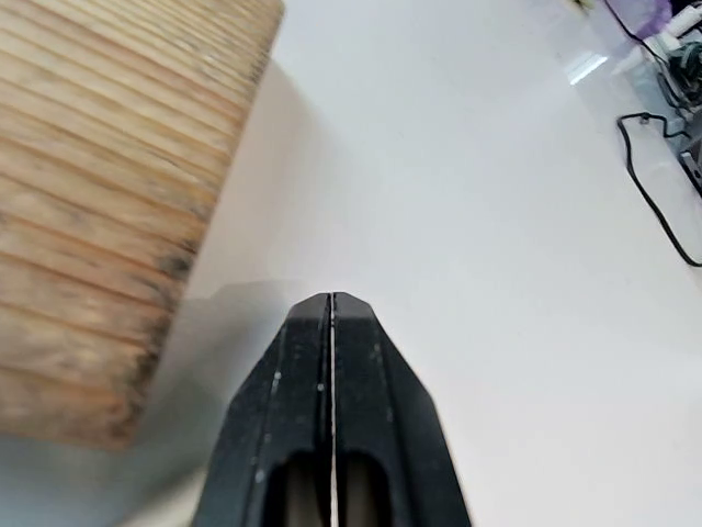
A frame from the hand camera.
Could you estimate how far point (297, 247) is from the camera in centimeters? 10.9 cm
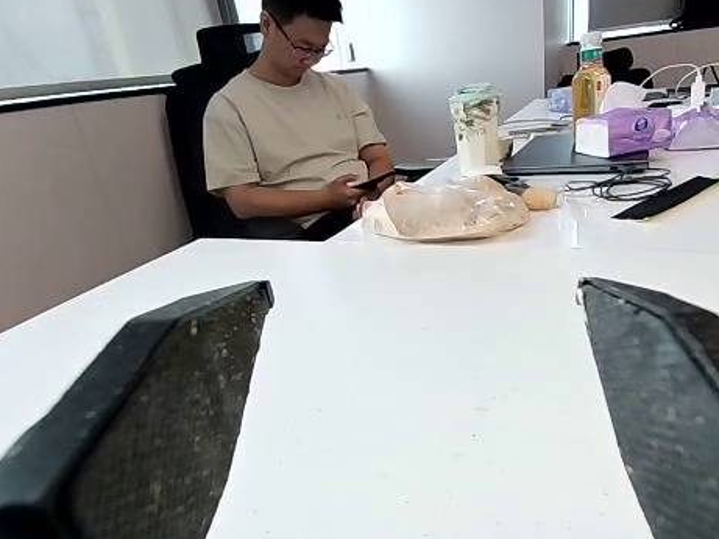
Could you estimate how far point (329, 81) is from the camera in centimeters? 127.7 cm
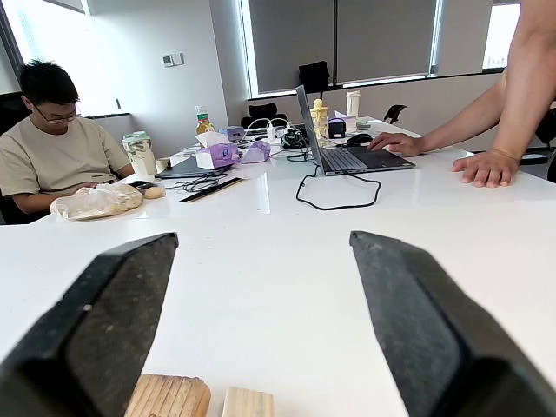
Could you estimate how far point (192, 188) is from the camera in centimeters? 76.2 cm
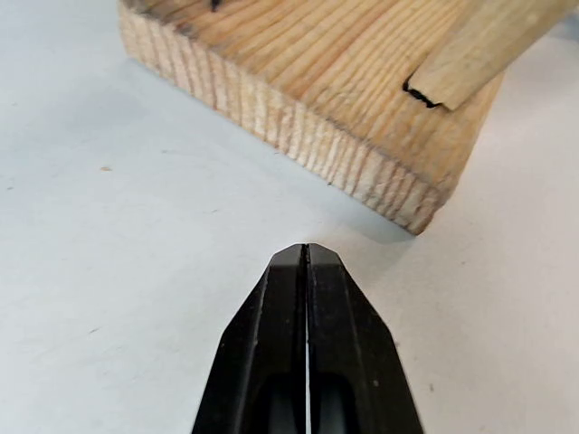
Could you estimate how far point (86, 231) is from the camera in centimeters? 10.1 cm
